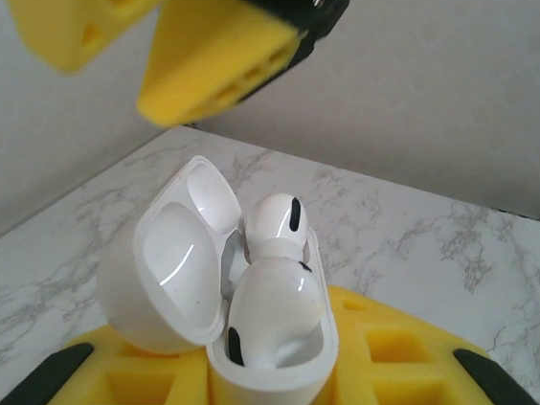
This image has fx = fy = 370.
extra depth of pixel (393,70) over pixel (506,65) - 78 mm
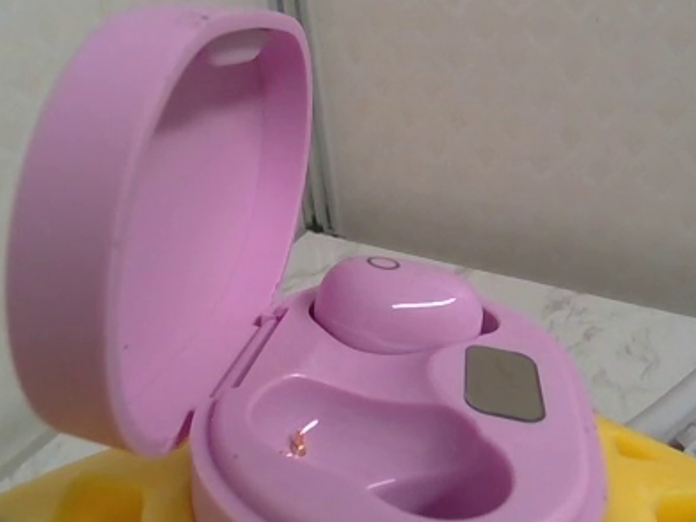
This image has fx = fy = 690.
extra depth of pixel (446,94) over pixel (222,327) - 710 mm
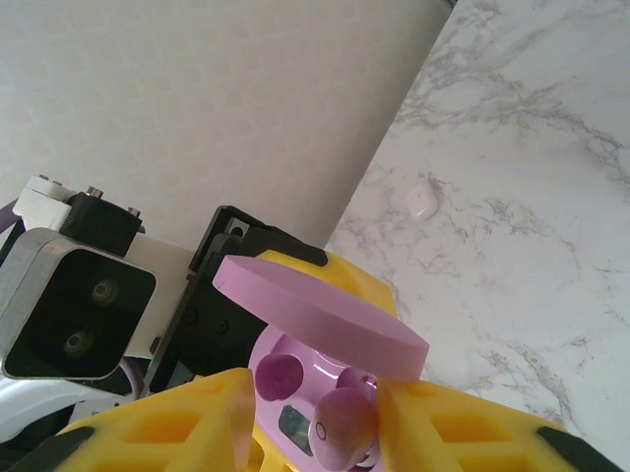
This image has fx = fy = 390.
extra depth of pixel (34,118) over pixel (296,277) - 451 mm
